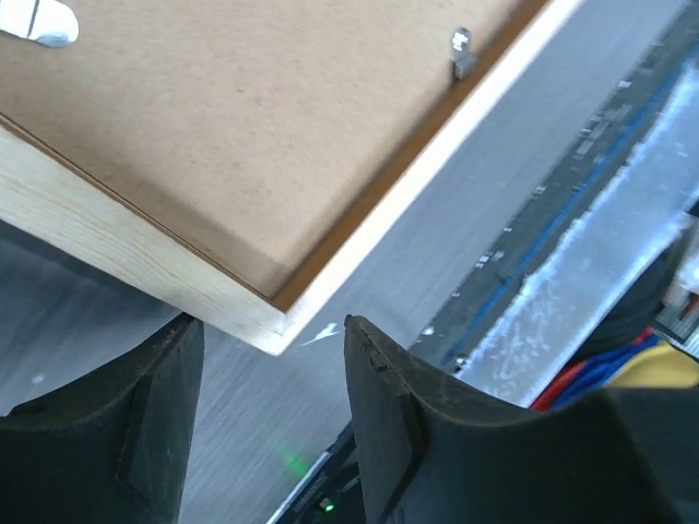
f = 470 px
[request] How far from the tips of my gripper is the small metal clip near (462, 57)?
[reply] approx 11.3 centimetres
